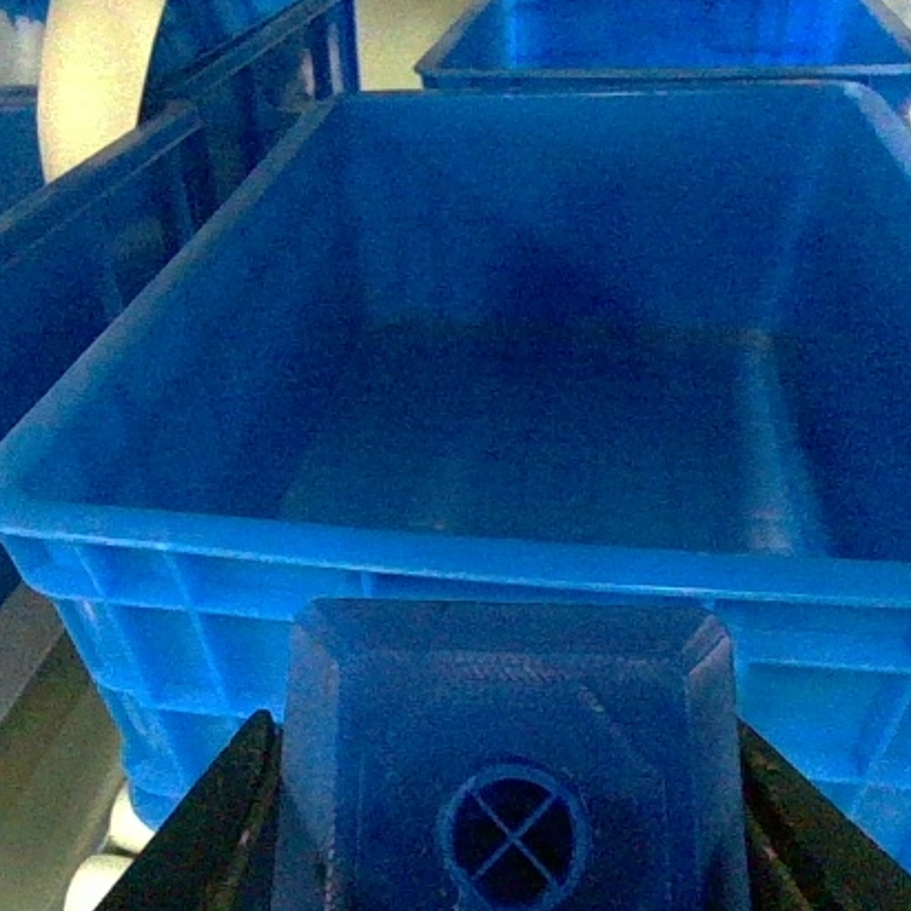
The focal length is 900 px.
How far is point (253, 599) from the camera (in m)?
0.248
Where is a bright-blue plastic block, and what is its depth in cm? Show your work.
Location: (510, 843)
Edges: (281, 812), (742, 814)
Span in the image = √((742 - 281)² + (814 - 812)²) = 461 px
Physical span ≈ 4.0 cm
Depth = focal length × physical span / span in the image = 900 × 4.0 / 461 = 7.8 cm
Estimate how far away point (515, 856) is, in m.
0.074
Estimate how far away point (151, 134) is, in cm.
53.4
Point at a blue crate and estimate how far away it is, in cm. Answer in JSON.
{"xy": [588, 27], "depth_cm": 93.0}
